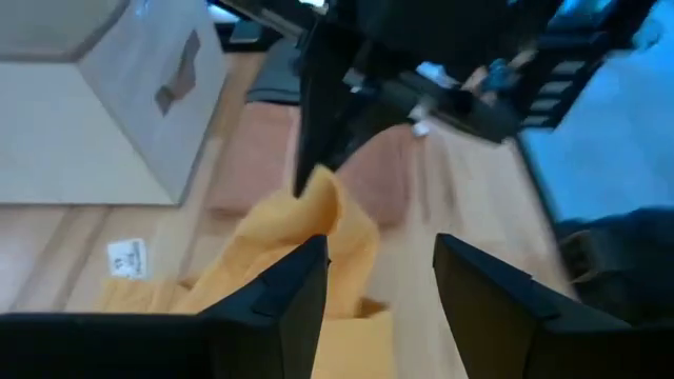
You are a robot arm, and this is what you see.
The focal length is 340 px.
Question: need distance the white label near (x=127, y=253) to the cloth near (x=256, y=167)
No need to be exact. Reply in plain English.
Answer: It comes to 17cm.

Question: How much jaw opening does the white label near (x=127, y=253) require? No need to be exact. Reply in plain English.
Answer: Maybe 4cm.

